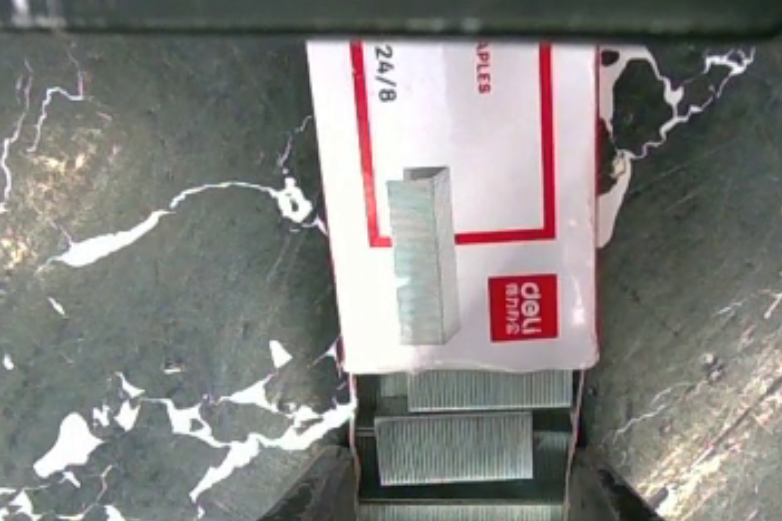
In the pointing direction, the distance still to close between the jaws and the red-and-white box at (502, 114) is two centimetres.
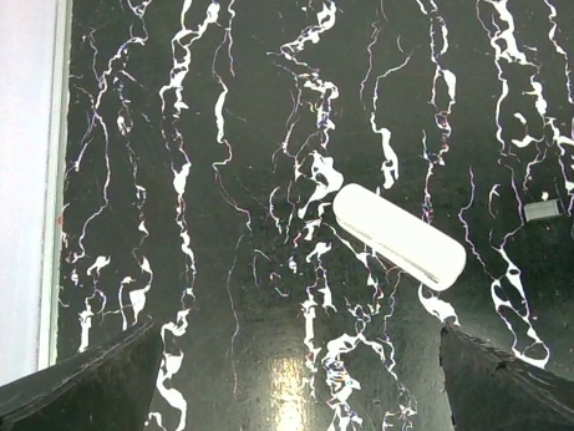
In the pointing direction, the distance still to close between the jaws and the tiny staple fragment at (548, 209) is twenty centimetres.
